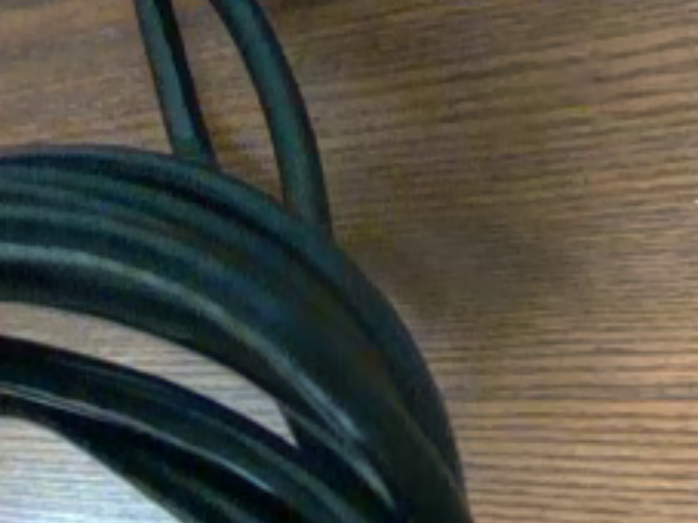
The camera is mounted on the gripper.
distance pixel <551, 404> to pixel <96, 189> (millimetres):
81
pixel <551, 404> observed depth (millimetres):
159
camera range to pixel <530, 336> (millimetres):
160
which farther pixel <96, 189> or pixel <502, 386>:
pixel <502, 386>
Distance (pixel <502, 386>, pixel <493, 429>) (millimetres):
8
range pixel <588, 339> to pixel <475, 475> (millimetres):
32
